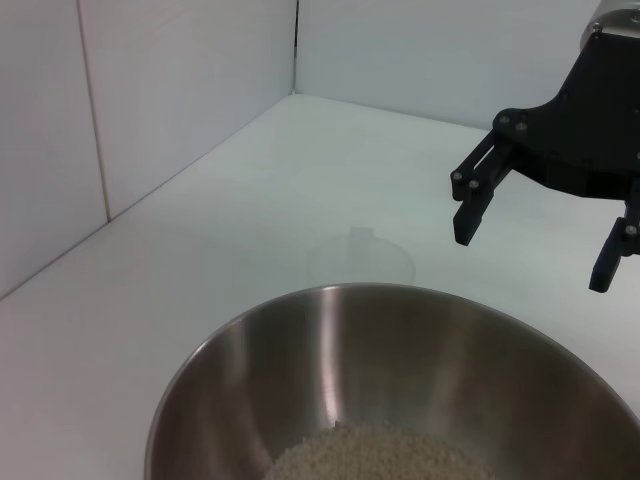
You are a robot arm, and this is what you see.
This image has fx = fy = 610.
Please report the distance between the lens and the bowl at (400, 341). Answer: That's 36.5 centimetres.
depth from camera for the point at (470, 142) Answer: Roughly 73.7 centimetres from the viewpoint.
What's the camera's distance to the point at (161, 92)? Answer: Somewhere near 57.0 centimetres.
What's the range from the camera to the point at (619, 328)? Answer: I'd say 46.7 centimetres.
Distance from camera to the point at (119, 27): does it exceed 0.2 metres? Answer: Yes.
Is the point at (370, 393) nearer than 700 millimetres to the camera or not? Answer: Yes.
